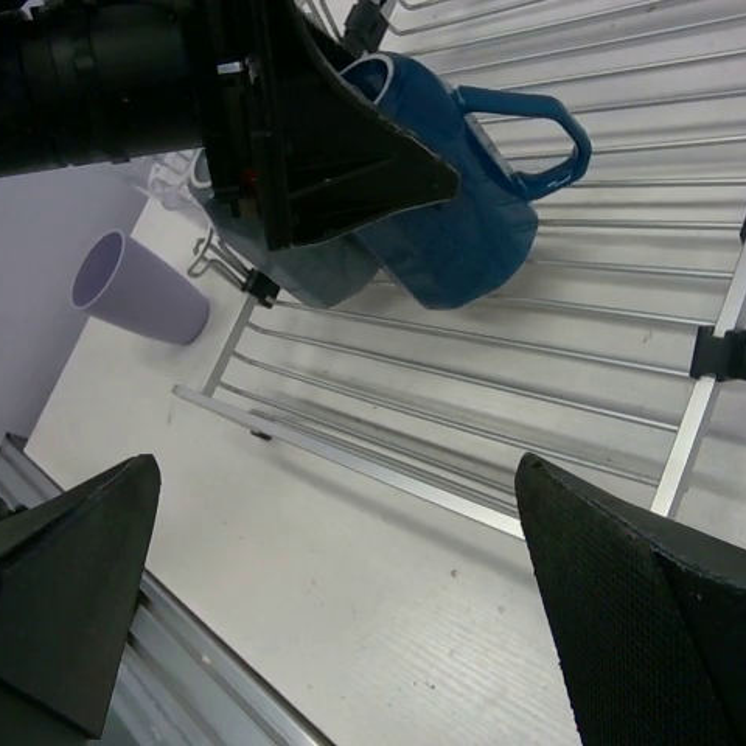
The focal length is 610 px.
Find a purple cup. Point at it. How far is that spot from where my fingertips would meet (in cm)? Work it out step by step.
Where the fingertips would meet: pixel (333, 456), depth: about 14.9 cm
Purple cup: pixel (128, 286), depth: about 50.8 cm
Forward = object depth - fingertip depth = 50.8 - 14.9 = 35.9 cm
Right of the fingertips: about -17.4 cm
Down from the fingertips: about -9.8 cm
Total distance = sqrt(forward^2 + right^2 + down^2) = sqrt(35.9^2 + (-17.4)^2 + (-9.8)^2) = 41.1 cm
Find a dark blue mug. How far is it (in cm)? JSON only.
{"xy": [456, 249], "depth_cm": 28.3}
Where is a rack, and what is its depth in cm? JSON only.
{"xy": [693, 94], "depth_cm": 34.5}
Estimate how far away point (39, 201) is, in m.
0.72
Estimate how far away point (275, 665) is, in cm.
38.3
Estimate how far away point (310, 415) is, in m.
0.44
